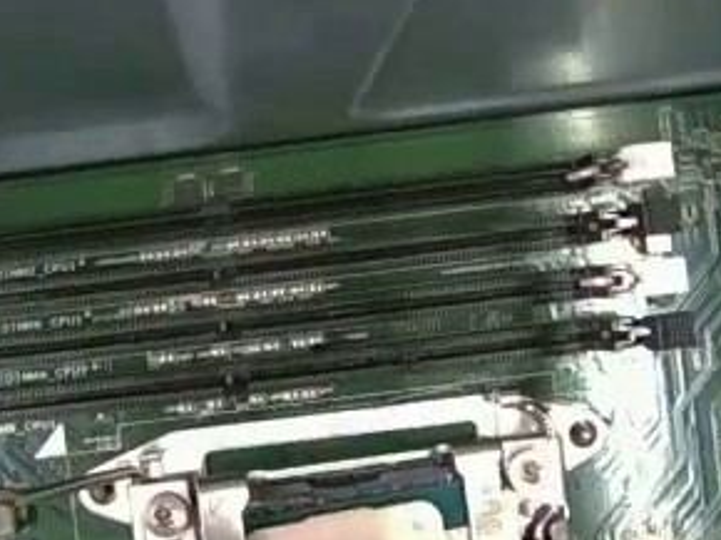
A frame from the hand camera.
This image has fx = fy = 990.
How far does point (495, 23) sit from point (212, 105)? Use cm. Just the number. 5.1
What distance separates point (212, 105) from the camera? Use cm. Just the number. 16.2
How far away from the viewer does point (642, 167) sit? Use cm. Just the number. 18.4
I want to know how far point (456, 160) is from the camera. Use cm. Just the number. 19.6
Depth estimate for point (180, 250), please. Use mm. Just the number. 190
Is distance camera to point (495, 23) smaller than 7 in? yep
